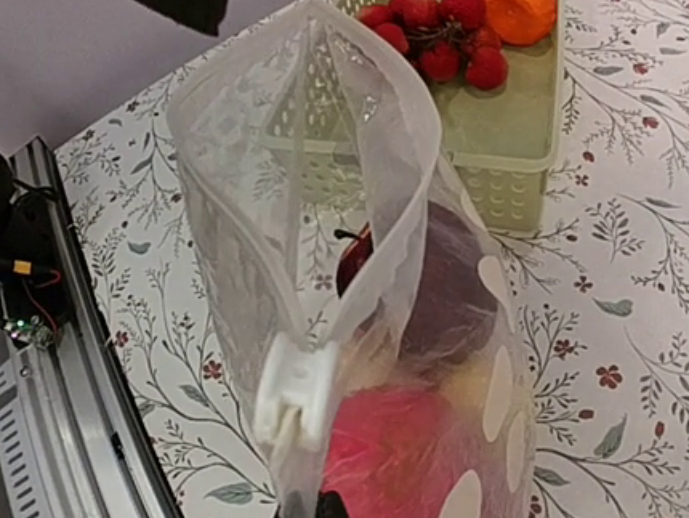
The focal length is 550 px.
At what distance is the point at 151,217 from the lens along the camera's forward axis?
48.5cm

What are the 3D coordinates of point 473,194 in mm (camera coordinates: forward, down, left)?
(365, -43, -88)

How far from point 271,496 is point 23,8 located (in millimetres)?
575

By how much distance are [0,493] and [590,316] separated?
1.532ft

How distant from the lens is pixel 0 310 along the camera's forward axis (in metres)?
0.46

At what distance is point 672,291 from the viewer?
1.090 feet

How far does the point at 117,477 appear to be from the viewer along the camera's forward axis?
34.8 centimetres

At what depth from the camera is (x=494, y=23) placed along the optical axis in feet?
1.56

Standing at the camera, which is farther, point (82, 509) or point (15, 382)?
point (15, 382)

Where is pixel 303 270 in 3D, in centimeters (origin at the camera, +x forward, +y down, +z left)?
(41.4, 0.8, 3.1)

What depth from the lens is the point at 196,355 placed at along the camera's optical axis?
393mm

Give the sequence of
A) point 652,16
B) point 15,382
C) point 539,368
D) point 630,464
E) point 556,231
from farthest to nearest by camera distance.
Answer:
point 652,16 > point 15,382 > point 556,231 > point 539,368 > point 630,464

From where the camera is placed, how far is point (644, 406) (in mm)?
298

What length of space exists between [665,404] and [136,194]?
19.02 inches

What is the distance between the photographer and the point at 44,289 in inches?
17.57

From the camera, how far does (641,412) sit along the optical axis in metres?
0.30

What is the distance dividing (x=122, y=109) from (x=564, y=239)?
51.0cm

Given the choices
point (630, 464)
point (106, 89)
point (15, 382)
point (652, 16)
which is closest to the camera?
point (630, 464)

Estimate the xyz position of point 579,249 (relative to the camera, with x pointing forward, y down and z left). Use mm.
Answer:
(368, -6, -168)

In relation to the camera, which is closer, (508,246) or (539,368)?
(539,368)

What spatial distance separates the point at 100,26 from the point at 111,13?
2.1cm

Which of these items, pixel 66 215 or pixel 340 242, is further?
pixel 66 215

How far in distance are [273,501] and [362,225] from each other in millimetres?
213
